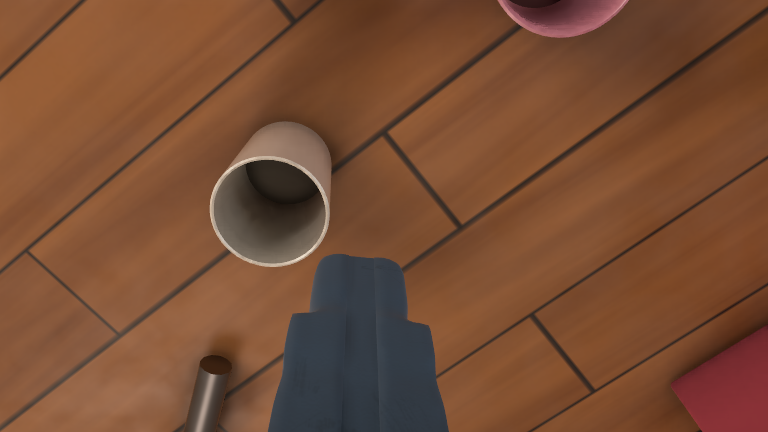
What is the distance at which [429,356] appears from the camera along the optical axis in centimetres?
12.1

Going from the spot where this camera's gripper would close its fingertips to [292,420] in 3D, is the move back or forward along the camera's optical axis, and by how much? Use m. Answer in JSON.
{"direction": "back", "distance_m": 0.062}

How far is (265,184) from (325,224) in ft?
0.218

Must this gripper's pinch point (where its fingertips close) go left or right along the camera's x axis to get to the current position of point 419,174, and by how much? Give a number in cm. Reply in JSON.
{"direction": "right", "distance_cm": 2.3}

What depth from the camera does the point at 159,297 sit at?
0.326m

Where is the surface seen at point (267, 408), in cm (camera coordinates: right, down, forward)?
(-6.1, 10.1, 35.2)

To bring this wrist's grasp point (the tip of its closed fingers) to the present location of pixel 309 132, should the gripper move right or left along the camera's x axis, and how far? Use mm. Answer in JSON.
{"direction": "left", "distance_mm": 26}

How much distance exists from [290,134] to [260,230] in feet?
0.136

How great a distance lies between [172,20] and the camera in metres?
0.278

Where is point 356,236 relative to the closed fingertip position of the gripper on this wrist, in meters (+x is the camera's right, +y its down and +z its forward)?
(-0.006, -0.009, 0.154)

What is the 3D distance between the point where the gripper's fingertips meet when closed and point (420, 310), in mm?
174

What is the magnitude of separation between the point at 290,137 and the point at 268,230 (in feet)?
0.133

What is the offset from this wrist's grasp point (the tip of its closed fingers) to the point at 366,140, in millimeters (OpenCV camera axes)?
(-1, -52, 137)

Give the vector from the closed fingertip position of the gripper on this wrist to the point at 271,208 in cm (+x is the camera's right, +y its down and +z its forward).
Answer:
(-4.4, -2.2, 13.8)

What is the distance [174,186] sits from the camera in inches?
12.01

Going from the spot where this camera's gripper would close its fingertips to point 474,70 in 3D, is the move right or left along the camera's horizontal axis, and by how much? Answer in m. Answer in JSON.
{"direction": "right", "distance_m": 0.046}

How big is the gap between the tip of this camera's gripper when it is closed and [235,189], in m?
0.133

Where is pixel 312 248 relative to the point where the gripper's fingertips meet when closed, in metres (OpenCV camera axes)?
(-0.020, -0.006, 0.090)

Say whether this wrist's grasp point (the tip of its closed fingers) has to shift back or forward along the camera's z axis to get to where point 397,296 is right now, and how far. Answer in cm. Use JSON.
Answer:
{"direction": "back", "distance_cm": 2.1}

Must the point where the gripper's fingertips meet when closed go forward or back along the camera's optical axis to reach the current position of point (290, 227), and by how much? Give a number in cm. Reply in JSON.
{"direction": "forward", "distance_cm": 12.1}
